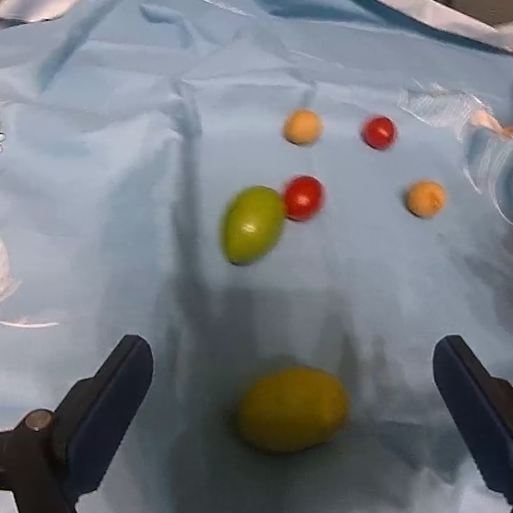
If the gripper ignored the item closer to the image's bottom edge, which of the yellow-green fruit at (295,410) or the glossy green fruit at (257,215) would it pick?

The glossy green fruit

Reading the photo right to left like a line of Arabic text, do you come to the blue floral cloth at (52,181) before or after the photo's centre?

After

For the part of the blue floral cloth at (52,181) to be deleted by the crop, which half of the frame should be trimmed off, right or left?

Left

